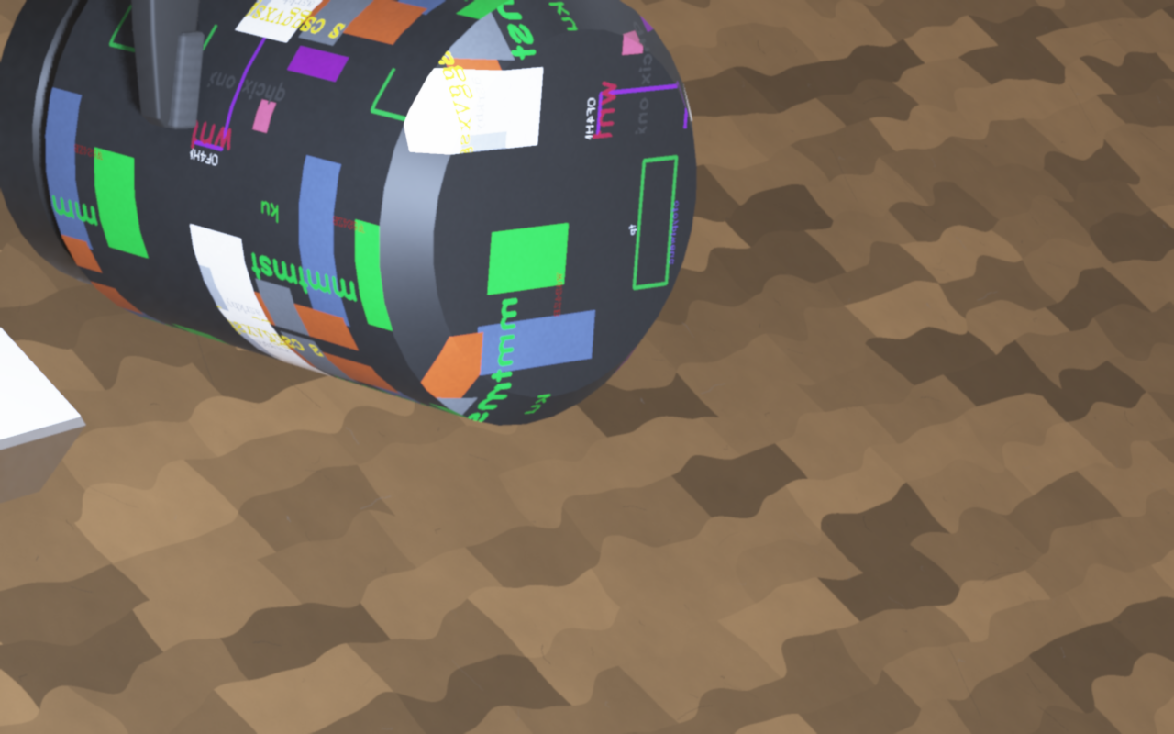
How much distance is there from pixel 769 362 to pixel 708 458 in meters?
0.14

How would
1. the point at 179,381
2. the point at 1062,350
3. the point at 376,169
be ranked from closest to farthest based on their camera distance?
the point at 376,169 < the point at 179,381 < the point at 1062,350

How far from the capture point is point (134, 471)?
8.186ft

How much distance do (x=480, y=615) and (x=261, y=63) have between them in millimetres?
1806

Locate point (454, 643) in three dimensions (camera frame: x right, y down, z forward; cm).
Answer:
(-7.0, 14.5, 254.5)

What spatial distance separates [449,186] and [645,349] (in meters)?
2.13

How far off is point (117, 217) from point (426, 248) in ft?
0.23

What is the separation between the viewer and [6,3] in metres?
2.77

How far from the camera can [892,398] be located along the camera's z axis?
3.02 metres

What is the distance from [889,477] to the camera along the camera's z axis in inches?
115.90

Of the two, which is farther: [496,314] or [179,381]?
[179,381]

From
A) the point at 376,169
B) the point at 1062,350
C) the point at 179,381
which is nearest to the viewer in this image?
the point at 376,169

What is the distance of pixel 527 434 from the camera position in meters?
2.74

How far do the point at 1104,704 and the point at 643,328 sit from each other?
6.962ft

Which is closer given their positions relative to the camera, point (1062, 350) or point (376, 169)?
point (376, 169)

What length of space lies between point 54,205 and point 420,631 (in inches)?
67.99

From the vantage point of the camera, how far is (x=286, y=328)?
2.584ft

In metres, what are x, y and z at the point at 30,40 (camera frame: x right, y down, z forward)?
(-0.094, -0.055, 0.822)

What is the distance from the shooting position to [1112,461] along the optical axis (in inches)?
123.12

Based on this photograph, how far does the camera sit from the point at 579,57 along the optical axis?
0.77m

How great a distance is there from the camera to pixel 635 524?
8.977 feet

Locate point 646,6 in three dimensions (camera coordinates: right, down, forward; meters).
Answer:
(0.040, -0.240, 3.233)
